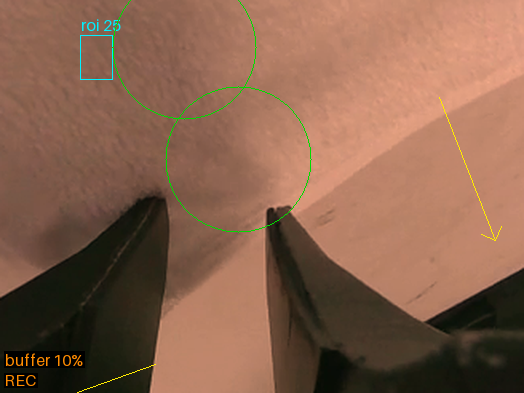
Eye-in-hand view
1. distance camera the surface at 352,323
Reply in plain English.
The depth is 3.2 inches.
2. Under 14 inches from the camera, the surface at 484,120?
yep
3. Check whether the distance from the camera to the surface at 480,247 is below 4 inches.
nope
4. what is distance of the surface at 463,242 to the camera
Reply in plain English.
Depth: 10.2 inches.
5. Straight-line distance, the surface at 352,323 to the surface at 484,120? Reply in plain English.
Looks like 5.2 inches.
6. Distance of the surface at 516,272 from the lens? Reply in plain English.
The depth is 12.5 inches.
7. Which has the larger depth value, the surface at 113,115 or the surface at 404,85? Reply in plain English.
The surface at 404,85 is further.
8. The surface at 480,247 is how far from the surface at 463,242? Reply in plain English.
About 0.6 inches apart.
